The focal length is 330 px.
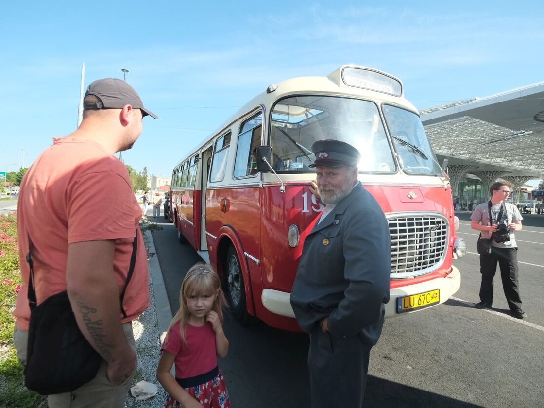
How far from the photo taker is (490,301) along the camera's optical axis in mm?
5095

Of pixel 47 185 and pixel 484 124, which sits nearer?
pixel 47 185

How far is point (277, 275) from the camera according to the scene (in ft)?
10.1

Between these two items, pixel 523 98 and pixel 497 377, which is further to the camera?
pixel 523 98

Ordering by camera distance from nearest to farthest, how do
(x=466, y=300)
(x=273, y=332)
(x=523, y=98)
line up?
(x=273, y=332) → (x=466, y=300) → (x=523, y=98)

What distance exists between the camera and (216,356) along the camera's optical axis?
7.71ft

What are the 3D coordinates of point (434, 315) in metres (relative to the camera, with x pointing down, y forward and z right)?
(1.65, 4.84, 2.39)

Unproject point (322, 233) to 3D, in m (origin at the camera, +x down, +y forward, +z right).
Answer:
(0.18, 2.03, 0.31)

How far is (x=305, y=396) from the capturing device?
295cm

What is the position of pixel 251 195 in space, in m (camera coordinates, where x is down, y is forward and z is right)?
(-0.10, 3.73, -0.24)

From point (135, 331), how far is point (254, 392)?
172 centimetres

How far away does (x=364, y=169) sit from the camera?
337cm

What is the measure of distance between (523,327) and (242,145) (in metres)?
4.50

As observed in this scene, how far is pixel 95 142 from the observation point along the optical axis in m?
1.45

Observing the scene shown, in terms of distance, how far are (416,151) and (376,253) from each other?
2611 millimetres

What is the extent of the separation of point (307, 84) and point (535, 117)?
1509 inches

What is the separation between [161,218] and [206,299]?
2027 cm

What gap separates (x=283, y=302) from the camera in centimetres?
296

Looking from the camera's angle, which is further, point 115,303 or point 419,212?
point 419,212

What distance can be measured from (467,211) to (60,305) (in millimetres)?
55578

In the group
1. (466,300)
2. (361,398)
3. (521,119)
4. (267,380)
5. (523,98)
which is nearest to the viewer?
(361,398)

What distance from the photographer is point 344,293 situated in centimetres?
177

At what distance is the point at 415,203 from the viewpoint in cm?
328
